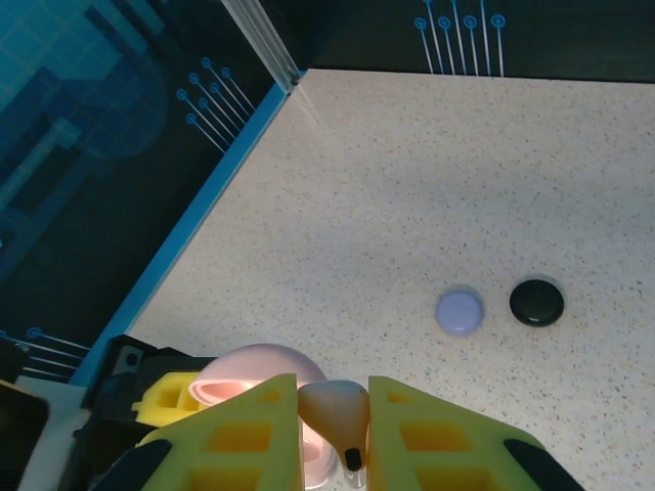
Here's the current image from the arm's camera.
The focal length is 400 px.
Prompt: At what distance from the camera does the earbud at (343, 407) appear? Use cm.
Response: Looks like 8.4 centimetres.

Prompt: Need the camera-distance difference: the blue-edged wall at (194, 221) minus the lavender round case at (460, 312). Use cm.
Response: It's 30.1 centimetres farther away.

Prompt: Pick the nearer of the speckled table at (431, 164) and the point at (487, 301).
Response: It's the point at (487, 301).

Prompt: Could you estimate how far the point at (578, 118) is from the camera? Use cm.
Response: 49.0 centimetres.

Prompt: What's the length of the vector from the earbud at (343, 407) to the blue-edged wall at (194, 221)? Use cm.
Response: Best guess: 68.9 centimetres.

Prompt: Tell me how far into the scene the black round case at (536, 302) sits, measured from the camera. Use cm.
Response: 39.5 centimetres.

